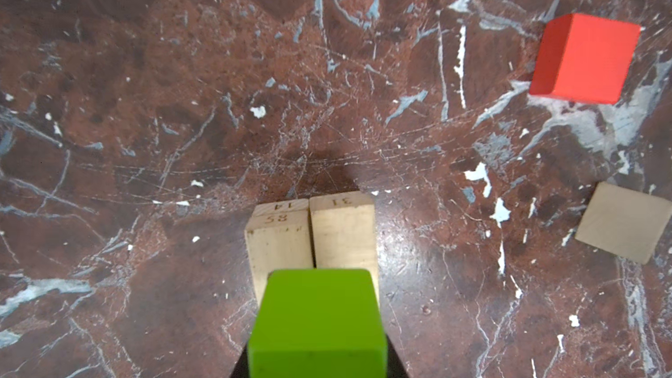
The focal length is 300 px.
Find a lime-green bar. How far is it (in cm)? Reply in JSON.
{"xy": [317, 344], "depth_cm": 6.4}
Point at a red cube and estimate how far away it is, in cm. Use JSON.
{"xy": [588, 44], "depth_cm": 12.2}
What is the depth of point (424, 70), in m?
0.13
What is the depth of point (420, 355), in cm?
17.0
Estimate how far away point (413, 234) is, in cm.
15.2
